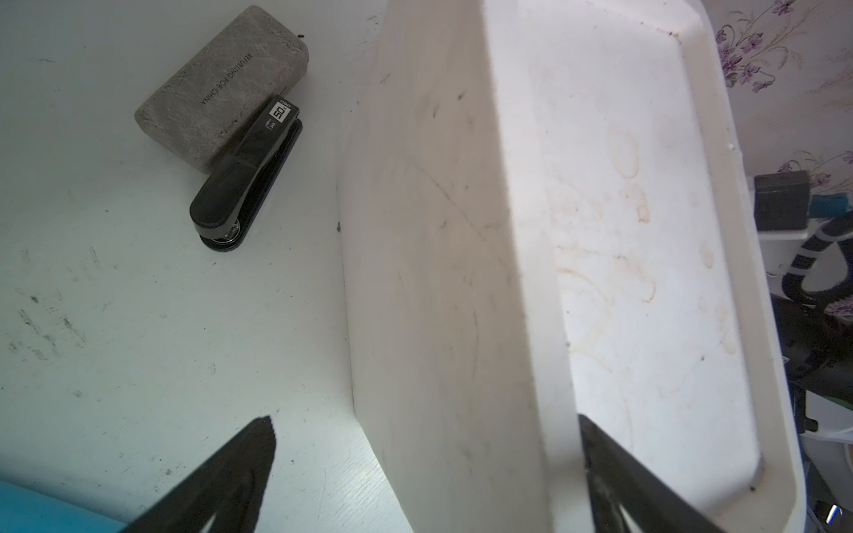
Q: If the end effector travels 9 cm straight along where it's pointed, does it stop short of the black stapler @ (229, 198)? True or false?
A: true
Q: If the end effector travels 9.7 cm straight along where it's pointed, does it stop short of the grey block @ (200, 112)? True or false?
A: true
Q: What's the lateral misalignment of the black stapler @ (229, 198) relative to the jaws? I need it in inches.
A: left 6.2
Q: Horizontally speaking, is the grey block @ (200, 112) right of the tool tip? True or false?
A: false
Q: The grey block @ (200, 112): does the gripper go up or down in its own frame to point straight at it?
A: up
